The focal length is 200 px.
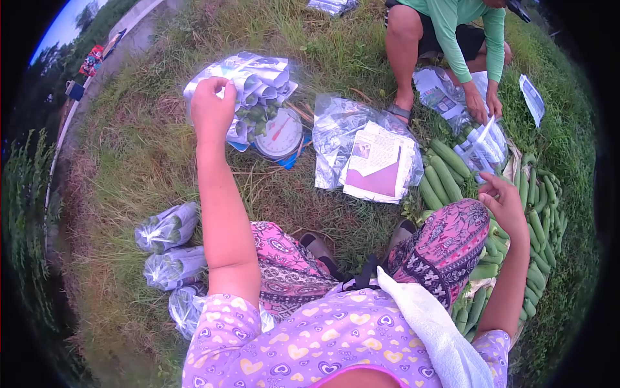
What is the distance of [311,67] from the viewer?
84.2cm

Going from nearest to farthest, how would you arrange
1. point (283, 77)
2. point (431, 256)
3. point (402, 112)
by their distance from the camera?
1. point (431, 256)
2. point (283, 77)
3. point (402, 112)

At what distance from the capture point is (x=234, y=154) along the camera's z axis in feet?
2.633

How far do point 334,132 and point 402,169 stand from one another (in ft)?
0.995

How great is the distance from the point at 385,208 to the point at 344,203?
0.156m

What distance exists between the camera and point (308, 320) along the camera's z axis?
242 millimetres

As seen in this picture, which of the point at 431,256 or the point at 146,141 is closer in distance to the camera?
the point at 431,256

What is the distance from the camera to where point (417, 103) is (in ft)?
2.380

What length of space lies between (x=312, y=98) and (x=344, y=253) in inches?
24.44

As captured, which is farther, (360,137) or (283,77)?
(360,137)

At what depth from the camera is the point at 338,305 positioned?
26.9 cm

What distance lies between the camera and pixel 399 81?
2.161 ft

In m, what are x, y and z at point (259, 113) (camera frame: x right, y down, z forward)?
(-0.133, -0.228, 0.513)

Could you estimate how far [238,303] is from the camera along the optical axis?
24.1 centimetres

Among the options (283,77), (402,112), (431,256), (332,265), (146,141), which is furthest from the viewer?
(146,141)

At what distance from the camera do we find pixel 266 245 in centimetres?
40.1

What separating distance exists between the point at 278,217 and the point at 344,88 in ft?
2.020

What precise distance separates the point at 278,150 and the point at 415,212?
607 millimetres

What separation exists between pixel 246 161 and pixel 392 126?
2.107 feet

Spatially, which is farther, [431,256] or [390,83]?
[390,83]

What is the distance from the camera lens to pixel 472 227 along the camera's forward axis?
0.280 meters

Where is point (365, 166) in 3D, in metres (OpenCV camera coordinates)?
(0.225, -0.108, 0.731)

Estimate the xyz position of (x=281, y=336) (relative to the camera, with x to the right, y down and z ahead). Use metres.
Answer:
(-0.032, 0.177, 0.201)
